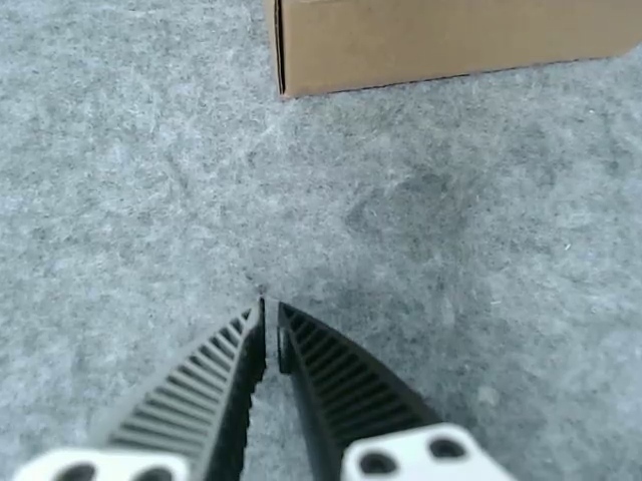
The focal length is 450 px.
(1) Which is nearer in depth, point (35,208) or point (367,425)?
Solution: I'd say point (367,425).
(2) Please determine how far apart point (253,84) and point (265,249) are. Report lengths in mm.
Solution: About 62 mm apart.
(3) How far away does point (424,106) sit from the point where this was shot (mm)?
Solution: Close to 161 mm.
(4) How long would a straight line from point (367,425) to point (35,208) be (mm)?
Solution: Estimated: 136 mm.
(5) From this vantage point, how far off is point (367,329) (mm)?
Solution: Its depth is about 145 mm.
(6) Tell me the distance from the viewpoint to point (265,249). Report lengths in mm.
Solution: Estimated at 151 mm.
(7) Compute the depth of point (378,53) in camera coordinates. Report lengths in mm.
Solution: It's about 147 mm away.
